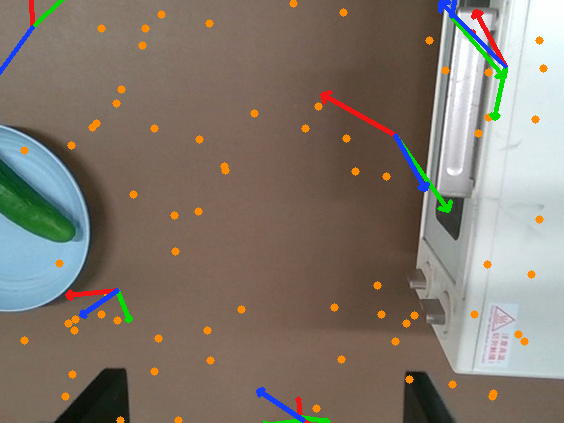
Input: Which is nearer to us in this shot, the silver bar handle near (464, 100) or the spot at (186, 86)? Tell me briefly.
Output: The silver bar handle near (464, 100), by the look of it.
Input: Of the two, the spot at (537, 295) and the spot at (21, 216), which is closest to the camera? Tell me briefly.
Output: The spot at (537, 295) sits closer.
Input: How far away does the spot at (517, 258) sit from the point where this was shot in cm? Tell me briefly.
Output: Close to 33.6 centimeters.
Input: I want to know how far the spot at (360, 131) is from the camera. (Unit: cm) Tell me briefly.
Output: Roughly 52.7 centimeters from the viewpoint.
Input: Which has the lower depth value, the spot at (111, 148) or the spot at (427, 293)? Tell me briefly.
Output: It looks like the spot at (427, 293) is nearer.
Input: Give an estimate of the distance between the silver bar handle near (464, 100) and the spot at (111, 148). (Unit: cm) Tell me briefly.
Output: Around 39.5 centimeters, point to point.
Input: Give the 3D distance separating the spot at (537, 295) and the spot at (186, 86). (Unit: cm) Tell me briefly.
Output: I get 40.5 centimeters.
